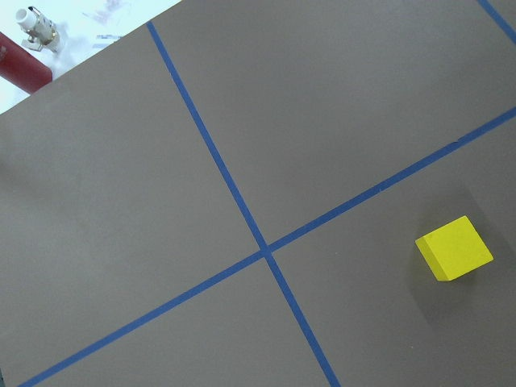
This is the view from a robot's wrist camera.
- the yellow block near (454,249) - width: 2.4 in
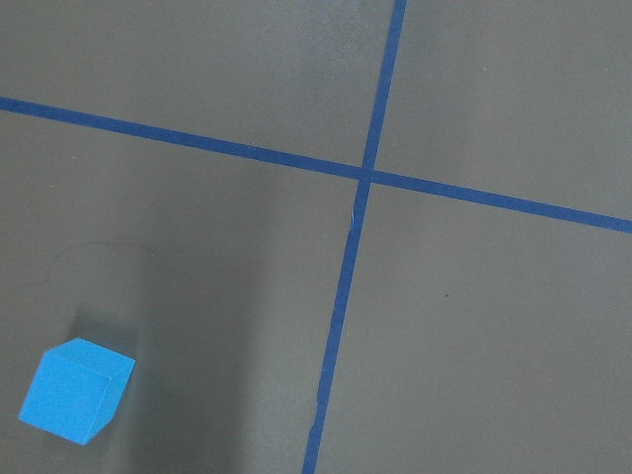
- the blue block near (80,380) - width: 2.5 in
